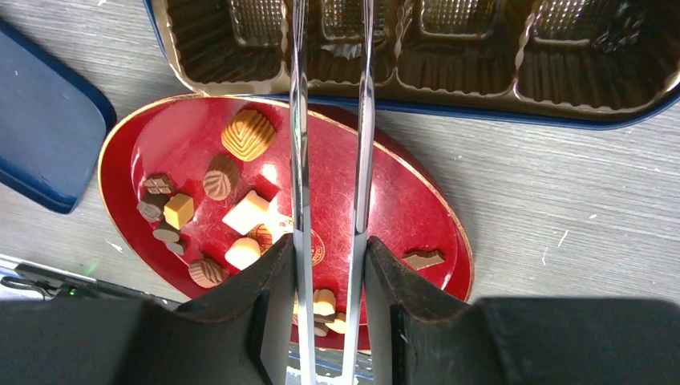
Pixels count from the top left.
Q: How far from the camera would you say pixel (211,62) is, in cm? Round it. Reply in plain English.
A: Relative to the camera, pixel (211,62) sits at a depth of 15 cm.
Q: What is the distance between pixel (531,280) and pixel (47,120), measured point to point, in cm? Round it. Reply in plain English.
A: Measured point to point, pixel (531,280) and pixel (47,120) are 40 cm apart.
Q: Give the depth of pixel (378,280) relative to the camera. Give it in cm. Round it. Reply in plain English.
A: From the viewpoint of this photo, pixel (378,280) is 9 cm away.
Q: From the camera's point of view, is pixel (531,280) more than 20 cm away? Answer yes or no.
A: Yes.
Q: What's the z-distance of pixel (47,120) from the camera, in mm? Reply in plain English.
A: The distance between the lens and pixel (47,120) is 267 mm.
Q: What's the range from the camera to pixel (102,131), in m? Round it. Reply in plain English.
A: Looking through the camera, pixel (102,131) is about 0.26 m away.
